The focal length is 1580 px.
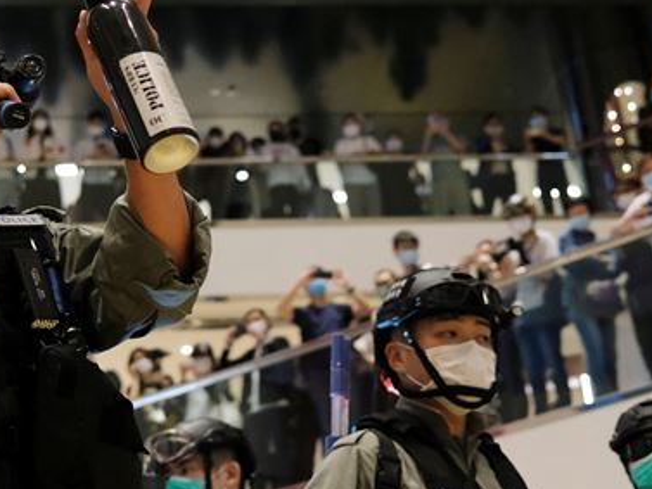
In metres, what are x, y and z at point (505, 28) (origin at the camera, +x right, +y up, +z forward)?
(2.03, 2.45, 18.13)

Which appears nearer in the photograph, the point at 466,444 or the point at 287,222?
the point at 466,444

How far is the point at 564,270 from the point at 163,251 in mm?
7230

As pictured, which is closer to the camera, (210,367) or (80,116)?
(210,367)

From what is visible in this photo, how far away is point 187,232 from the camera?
266cm

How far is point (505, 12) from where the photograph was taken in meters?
17.8

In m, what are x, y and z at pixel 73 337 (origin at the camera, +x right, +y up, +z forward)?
(-0.42, -0.16, 2.62)

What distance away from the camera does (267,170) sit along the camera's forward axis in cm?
1601

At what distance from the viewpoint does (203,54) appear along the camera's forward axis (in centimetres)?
1836

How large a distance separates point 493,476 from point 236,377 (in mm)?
6714

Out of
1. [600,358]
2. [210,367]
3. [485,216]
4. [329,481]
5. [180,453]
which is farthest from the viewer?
[485,216]

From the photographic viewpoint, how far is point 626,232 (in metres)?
9.71

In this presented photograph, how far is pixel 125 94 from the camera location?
2355mm

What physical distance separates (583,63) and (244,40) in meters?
3.97

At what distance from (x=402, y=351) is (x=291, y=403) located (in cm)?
621

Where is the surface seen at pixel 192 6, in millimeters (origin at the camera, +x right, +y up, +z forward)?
(-1459, 2614, 17346)

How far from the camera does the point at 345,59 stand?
18.7 m

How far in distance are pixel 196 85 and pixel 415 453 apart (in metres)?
15.7

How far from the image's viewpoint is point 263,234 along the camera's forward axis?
53.1ft

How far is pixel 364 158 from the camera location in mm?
16159

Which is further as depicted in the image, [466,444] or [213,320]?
[213,320]

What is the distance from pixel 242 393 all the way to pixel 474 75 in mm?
9741

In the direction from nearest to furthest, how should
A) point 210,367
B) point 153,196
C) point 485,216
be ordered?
point 153,196 → point 210,367 → point 485,216
